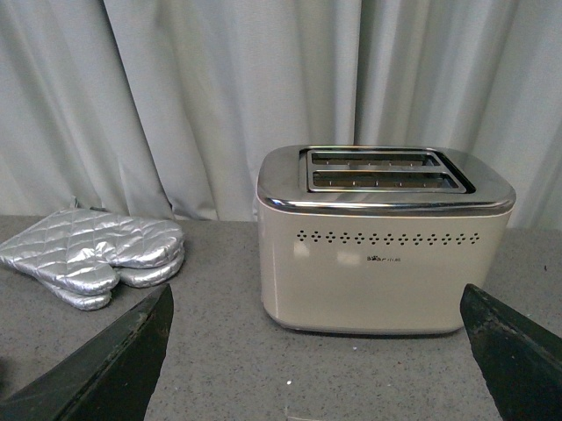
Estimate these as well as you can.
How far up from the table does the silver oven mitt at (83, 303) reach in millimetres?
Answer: 17 mm
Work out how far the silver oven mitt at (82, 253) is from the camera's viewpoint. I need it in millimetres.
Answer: 484 mm
